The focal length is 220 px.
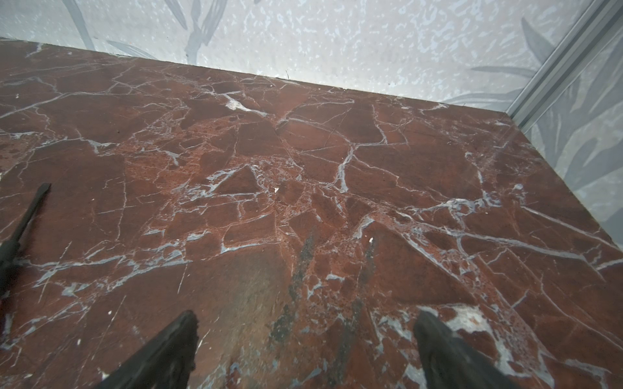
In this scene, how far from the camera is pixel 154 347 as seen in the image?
7.2cm

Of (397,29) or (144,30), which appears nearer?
(397,29)

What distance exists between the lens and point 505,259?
0.196 metres

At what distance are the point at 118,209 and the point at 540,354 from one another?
0.346 meters

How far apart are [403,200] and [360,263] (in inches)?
3.46

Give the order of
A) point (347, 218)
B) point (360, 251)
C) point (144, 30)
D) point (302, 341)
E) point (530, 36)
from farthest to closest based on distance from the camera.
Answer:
1. point (144, 30)
2. point (530, 36)
3. point (347, 218)
4. point (360, 251)
5. point (302, 341)

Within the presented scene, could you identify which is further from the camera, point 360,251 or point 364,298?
point 360,251

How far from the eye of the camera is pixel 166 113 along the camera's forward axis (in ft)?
0.959

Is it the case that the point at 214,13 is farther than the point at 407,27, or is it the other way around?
the point at 214,13

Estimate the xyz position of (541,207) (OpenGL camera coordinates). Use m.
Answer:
(0.260, -0.011, -0.239)

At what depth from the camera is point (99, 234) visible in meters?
0.181

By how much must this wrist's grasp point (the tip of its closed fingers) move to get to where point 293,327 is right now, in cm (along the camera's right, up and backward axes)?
(-0.6, -3.4, -5.6)

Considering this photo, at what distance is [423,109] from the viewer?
0.352 m

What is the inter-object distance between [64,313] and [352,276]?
20.0cm

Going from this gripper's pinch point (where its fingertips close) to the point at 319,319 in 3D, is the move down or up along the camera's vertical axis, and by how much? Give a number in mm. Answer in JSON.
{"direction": "down", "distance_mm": 31}

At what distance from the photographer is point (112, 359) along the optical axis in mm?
132

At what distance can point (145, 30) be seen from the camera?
1.301ft

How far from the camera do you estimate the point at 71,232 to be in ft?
0.590

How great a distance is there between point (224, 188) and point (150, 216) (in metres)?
0.066

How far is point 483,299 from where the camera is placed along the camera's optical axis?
17.3cm

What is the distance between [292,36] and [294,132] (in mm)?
193

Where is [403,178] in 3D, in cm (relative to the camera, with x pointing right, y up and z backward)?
(11.4, 1.9, -25.1)

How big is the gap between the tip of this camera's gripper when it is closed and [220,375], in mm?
79

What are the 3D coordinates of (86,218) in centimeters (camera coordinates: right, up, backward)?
(-18.7, -1.8, -18.9)

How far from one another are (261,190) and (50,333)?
168mm

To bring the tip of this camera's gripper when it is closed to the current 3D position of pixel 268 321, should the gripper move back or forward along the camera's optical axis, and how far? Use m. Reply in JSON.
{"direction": "forward", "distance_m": 0.057}

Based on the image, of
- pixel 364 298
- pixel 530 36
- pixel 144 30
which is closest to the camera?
pixel 364 298
